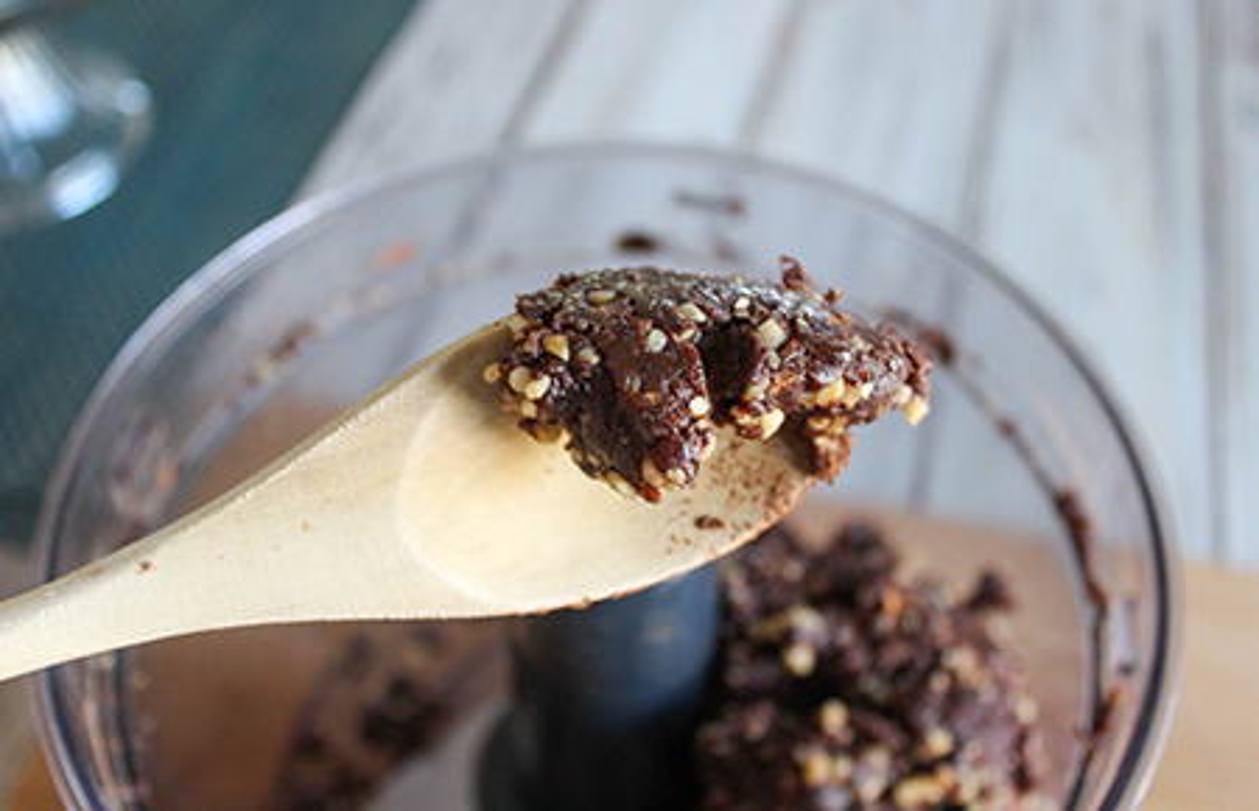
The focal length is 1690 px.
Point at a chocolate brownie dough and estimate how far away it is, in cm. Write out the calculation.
Position in the image: (698, 370)
Edge pixels: (485, 370), (927, 370)
Apparent size = 927 - 485 = 442 px
Actual size ~ 6.2 cm
Distance from the camera = focal length * actual size / apparent size = 1690 * 6.2 / 442 = 23.7 cm
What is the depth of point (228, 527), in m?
0.234
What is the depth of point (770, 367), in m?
0.235
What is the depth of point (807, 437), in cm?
25.6
